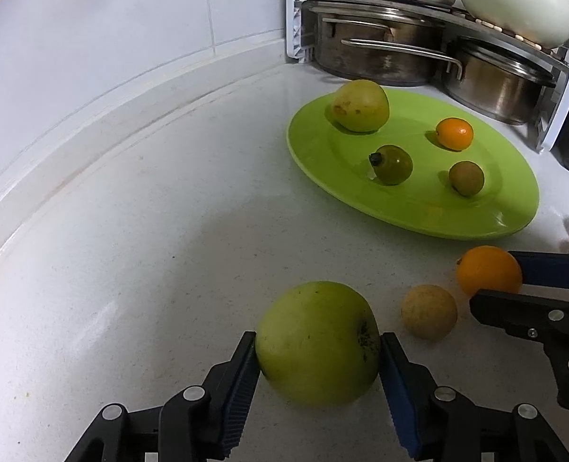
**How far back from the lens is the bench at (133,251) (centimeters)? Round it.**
18

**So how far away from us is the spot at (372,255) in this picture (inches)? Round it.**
6

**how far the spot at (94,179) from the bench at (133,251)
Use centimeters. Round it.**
13

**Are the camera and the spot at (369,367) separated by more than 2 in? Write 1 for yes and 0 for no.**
1

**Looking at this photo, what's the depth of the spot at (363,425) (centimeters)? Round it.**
10

